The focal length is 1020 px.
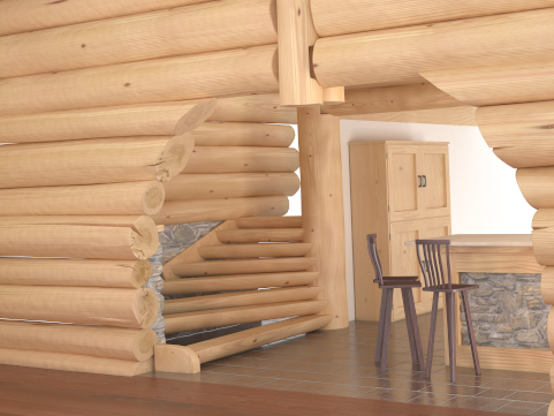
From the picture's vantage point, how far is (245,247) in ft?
43.2

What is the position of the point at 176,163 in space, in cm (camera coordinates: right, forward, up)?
(-102, 1057, 46)

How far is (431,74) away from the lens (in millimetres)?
8416

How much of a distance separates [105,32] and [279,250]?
3.94 metres

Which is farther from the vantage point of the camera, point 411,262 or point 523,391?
point 411,262

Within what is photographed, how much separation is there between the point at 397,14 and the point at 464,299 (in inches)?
111

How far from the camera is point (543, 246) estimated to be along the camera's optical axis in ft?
25.5

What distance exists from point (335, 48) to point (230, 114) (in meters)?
4.87

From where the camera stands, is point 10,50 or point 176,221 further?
point 176,221

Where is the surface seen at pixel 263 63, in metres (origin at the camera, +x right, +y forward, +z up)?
(-0.12, 9.36, 1.32)

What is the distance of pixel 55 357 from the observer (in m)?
11.2

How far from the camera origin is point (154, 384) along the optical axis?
10022 mm

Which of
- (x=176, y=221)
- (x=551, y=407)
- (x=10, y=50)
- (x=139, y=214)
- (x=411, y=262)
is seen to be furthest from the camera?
(x=411, y=262)

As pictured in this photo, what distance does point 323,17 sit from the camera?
898cm

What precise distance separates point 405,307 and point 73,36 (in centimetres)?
448

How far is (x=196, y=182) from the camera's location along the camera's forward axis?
515 inches

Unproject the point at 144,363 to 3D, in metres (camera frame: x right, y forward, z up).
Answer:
(-1.36, 10.66, -1.60)

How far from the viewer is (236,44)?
31.8 ft

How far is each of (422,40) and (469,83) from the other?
0.56m

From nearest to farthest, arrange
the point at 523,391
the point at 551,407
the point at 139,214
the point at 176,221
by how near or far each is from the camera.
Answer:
1. the point at 551,407
2. the point at 523,391
3. the point at 139,214
4. the point at 176,221

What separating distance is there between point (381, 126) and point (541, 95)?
6683 millimetres

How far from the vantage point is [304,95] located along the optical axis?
9066 millimetres
